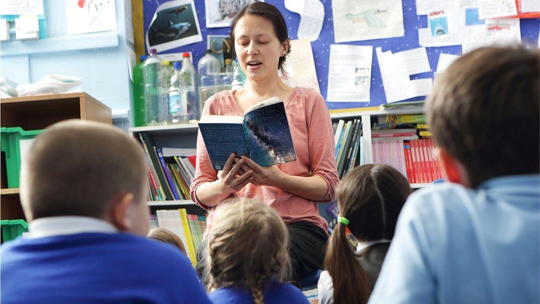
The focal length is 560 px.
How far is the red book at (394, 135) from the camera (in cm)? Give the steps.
Edges: (371, 135), (416, 134)
Actual span ~ 20.6 cm
Span in pixels = sqrt((416 - 371)**2 + (135 - 134)**2) = 45 px
Distance = focal length * actual span / span in pixels = 560 * 20.6 / 45 = 256.4 cm
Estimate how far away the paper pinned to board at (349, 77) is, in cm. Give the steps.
Edges: (349, 44), (349, 102)
Actual span ~ 27.8 cm
Span in pixels = 102 - 44 = 58 px
Distance = focal length * actual span / span in pixels = 560 * 27.8 / 58 = 268.4 cm
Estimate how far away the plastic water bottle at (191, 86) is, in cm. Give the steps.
Edges: (185, 51), (196, 120)
Actual span ~ 33.5 cm
Span in pixels = sqrt((196 - 185)**2 + (120 - 51)**2) = 70 px
Distance = focal length * actual span / span in pixels = 560 * 33.5 / 70 = 268.0 cm
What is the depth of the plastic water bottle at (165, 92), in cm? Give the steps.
Edges: (165, 60), (163, 124)
Actual span ~ 31.3 cm
Span in pixels = sqrt((165 - 163)**2 + (124 - 60)**2) = 64 px
Distance = focal length * actual span / span in pixels = 560 * 31.3 / 64 = 273.9 cm
